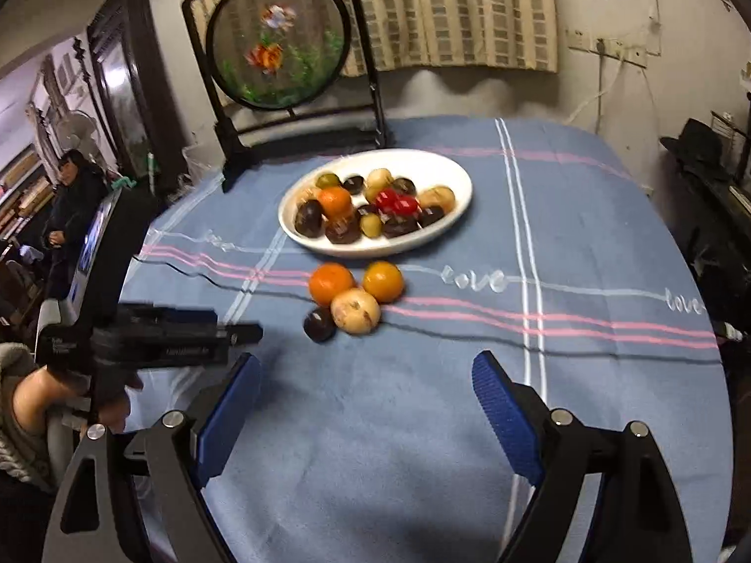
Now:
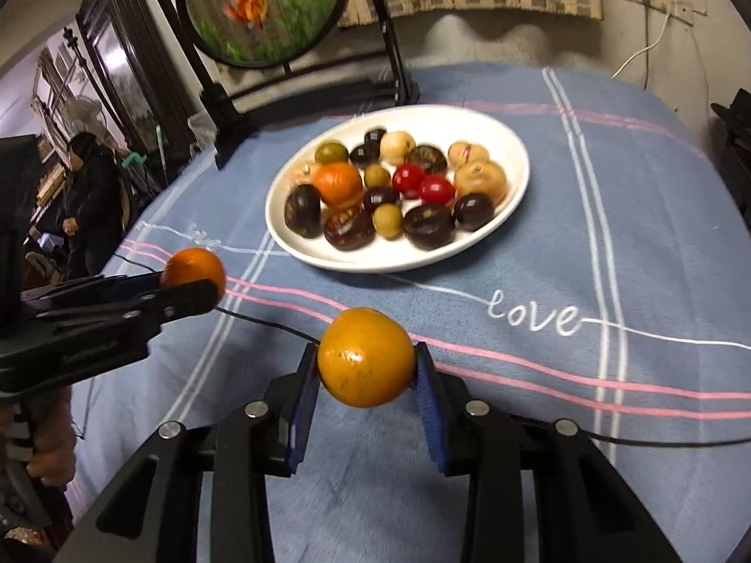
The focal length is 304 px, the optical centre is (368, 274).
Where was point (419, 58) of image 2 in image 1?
[396, 109]
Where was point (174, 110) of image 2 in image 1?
[168, 139]
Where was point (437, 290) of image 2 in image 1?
[405, 267]
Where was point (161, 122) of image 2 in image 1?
[154, 149]
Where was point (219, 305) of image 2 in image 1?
[237, 286]
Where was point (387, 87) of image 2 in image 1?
[370, 134]
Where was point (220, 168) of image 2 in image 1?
[225, 191]
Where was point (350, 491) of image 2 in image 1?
[350, 398]
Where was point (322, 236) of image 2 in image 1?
[323, 236]
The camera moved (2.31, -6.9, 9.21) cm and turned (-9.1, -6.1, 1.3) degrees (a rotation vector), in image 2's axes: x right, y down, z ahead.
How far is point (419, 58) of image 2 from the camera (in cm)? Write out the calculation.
Match in image 1: (396, 109)
Lens distortion: too large to triangulate
Depth by eye ≈ 85.3 cm
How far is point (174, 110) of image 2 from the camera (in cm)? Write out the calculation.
Match in image 1: (168, 139)
Lens distortion: too large to triangulate
Depth by eye ≈ 116.1 cm
